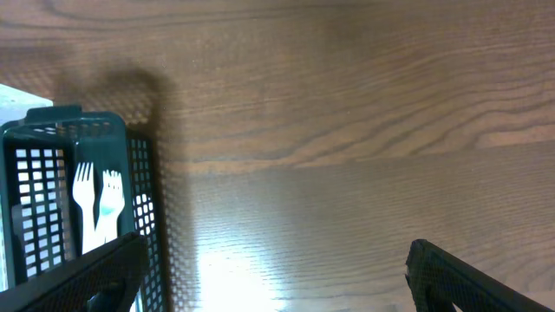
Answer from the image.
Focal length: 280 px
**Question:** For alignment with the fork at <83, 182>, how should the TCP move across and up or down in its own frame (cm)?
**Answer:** Move the gripper 24.0 centimetres to the left and 10.5 centimetres down.

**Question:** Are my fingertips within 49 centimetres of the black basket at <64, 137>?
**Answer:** yep

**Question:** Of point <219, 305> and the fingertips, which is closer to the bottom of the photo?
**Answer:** Point <219, 305> is closer to the bottom edge than the fingertips.

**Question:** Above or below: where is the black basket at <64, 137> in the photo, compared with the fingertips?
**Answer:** The black basket at <64, 137> appears above the fingertips in the photo.

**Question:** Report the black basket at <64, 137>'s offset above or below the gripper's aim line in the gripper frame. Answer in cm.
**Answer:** Move 4.6 centimetres down.

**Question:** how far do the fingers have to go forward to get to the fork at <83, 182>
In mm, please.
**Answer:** Approximately 229 millimetres.

